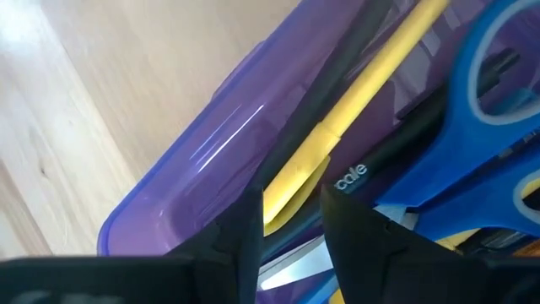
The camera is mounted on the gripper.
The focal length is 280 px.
Operator: Splitting the image down the middle, would the left piece hold more or less of the yellow pencil at <363, 93> than the right piece?
Robot: less
Operator: Which image direction, left or right, takes a centred tool toward the black pen at <394, 147>?
Robot: right
